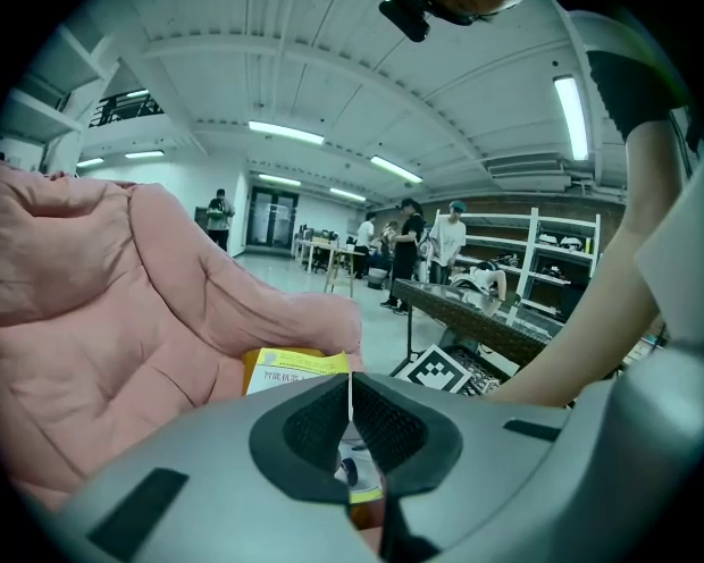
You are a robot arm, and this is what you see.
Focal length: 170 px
[request] Depth-wise, which is further back, the spot at [376, 292] or the spot at [262, 385]? Tell me briefly.
[reply] That would be the spot at [376, 292].
[request] How far does the camera sit from the spot at [480, 176]? (in m) Tell me briefly.
[reply] Roughly 2.97m from the viewpoint.
[request] For this image, determine the depth of the spot at [246, 321]. (in m) Tell me briefly.
[reply] Around 0.35m.
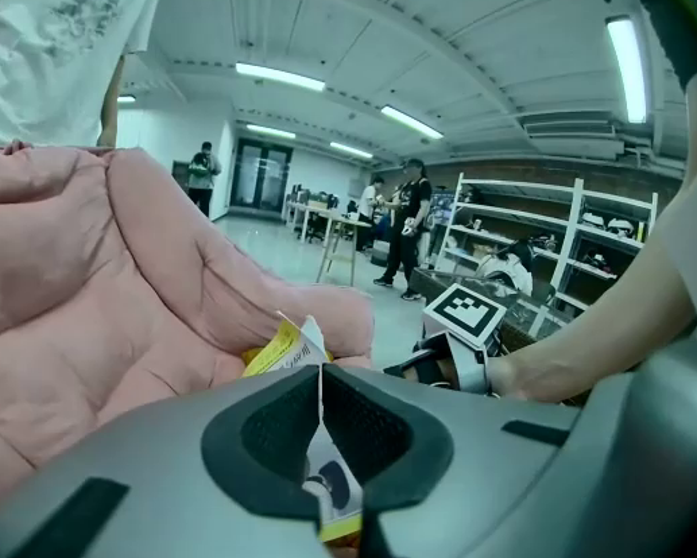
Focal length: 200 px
[request] Depth-wise, which is further back, the spot at [406, 140] or the book seen at [295, 349]? Tell me briefly.
[reply] That would be the spot at [406, 140].
[request] How far does the camera sit from the spot at [128, 260]? (in m) Tell me briefly.
[reply] Roughly 0.24m from the viewpoint.
[request] For this image, determine the depth of the spot at [479, 260]. (in m) Tell me briefly.
[reply] Around 3.09m.
